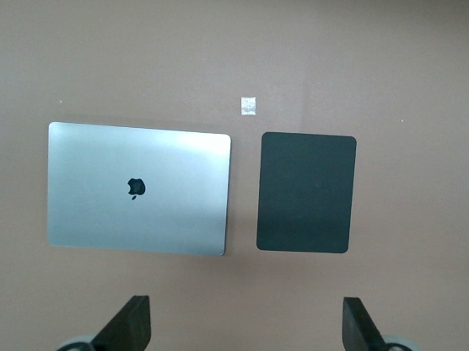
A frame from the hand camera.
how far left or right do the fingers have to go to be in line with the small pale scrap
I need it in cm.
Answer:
left: 2.6
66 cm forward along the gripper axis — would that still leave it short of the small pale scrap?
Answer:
No
